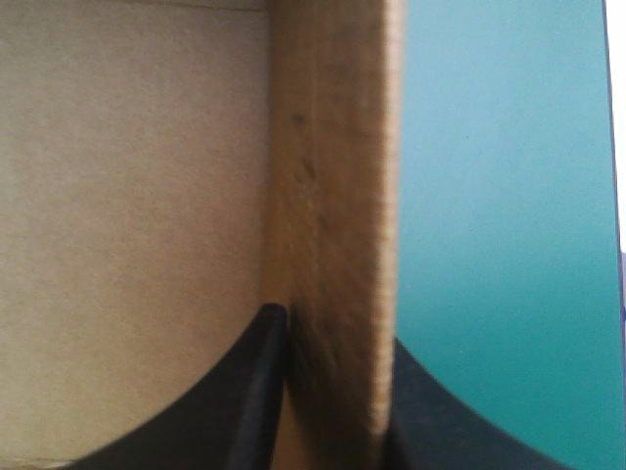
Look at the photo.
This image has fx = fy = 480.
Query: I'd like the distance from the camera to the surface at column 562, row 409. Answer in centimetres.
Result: 25.6 centimetres
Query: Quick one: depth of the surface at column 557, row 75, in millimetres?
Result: 233 millimetres
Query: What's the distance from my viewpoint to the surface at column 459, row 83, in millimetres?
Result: 225 millimetres
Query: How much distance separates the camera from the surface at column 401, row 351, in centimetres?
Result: 9.5 centimetres
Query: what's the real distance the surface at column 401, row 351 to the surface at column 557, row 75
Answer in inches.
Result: 7.6 inches
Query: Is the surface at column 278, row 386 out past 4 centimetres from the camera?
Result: Yes
